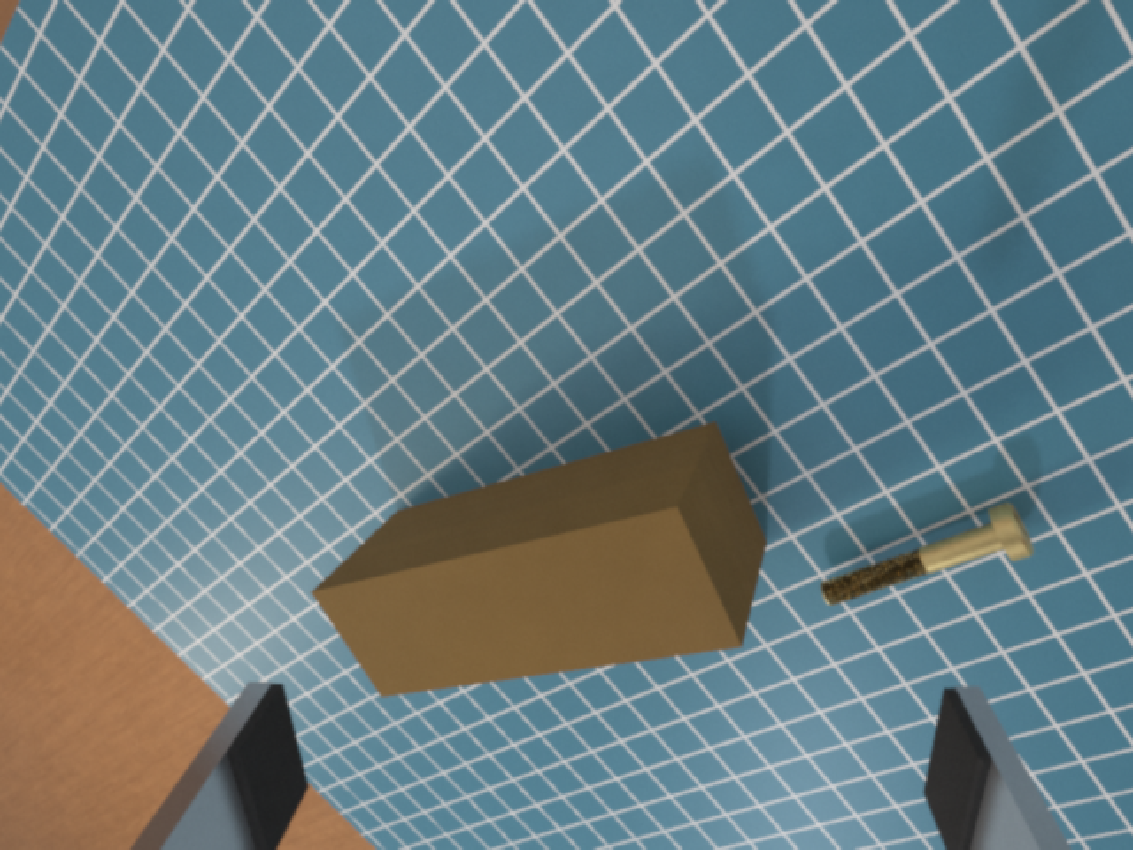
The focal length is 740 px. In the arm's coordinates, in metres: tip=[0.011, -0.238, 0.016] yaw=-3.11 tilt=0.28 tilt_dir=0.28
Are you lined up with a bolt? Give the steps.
Bolt: pixel (935, 556)
Spot straight below the gripper: (657, 622)
Gap right in the image ≈ 0.052 m
Gap up in the image ≈ 0.007 m
Image right, in the arm's axes = (cos(yaw), sin(yaw)) = (cos(-3.11), sin(-3.11)) = (-1.000, -0.032)
Image up, in the arm's axes = (-sin(yaw), cos(yaw)) = (0.032, -1.000)
Move = gap right · image right + gap up · image up = 0.052 · (-1.000, -0.032) + 0.007 · (0.032, -1.000) = (-0.052, -0.009) m
Goal = tip + move = (0.011, -0.238) + (-0.052, -0.009) = (-0.041, -0.247) m
Distance to move = √((-0.052)² + (-0.009)²) = 0.053 m
Lined up (within 0.02 m)? 0.053 ≥ 0.02, so no
